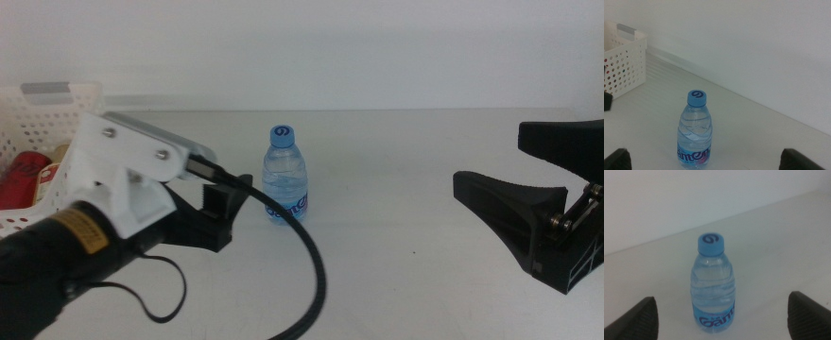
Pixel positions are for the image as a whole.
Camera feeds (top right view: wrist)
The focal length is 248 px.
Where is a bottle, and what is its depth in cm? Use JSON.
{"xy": [694, 132], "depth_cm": 41.7}
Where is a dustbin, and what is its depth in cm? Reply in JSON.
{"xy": [622, 52], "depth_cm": 61.3}
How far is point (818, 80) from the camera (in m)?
0.534
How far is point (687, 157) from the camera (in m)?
0.450
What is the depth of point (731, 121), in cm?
60.7
